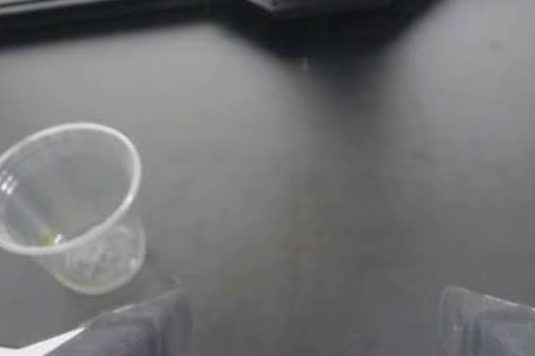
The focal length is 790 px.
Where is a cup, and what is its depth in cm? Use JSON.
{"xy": [57, 196], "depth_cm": 49.5}
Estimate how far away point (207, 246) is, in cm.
49.6
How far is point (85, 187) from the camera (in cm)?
50.6
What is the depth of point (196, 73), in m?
0.59
